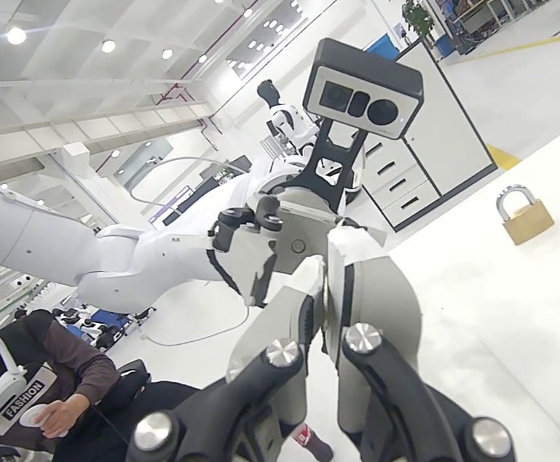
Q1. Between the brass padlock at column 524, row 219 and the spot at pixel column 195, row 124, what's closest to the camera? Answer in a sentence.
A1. Out of the brass padlock at column 524, row 219 and the spot at pixel column 195, row 124, closest to the camera is the brass padlock at column 524, row 219.

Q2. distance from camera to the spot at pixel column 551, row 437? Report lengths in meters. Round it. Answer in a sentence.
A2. The distance from the camera to the spot at pixel column 551, row 437 is 0.19 m.

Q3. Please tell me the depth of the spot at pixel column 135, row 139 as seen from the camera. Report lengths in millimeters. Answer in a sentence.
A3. Looking through the camera, the spot at pixel column 135, row 139 is about 6203 mm away.

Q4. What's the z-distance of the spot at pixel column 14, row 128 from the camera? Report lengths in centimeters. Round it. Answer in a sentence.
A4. The spot at pixel column 14, row 128 lies at roughly 481 cm from the camera.

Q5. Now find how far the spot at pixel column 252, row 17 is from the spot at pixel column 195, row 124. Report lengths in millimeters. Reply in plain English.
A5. Straight-line distance, the spot at pixel column 195, row 124 to the spot at pixel column 252, row 17: 2073 mm.

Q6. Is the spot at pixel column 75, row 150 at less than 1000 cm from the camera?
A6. yes

